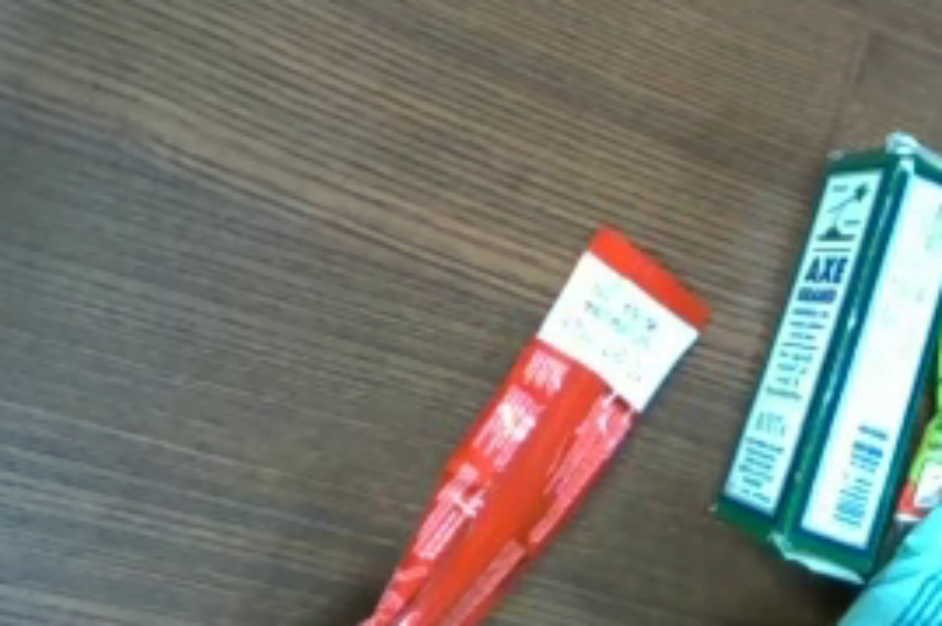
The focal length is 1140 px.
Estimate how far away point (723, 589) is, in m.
0.275
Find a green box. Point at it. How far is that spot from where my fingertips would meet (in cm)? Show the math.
Where the fingertips would meet: pixel (523, 559), depth ≈ 9.5 cm
Green box: pixel (824, 452), depth ≈ 24.9 cm
Forward = object depth − fingertip depth = 24.9 − 9.5 = 15.4 cm
Right of the fingertips ≈ 6.4 cm
Down from the fingertips ≈ 3.1 cm
Distance = √(forward² + right² + down²) = √(15.4² + 6.4² + 3.1²) = 17.0 cm
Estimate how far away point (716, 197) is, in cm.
28.6
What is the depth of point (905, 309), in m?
0.257
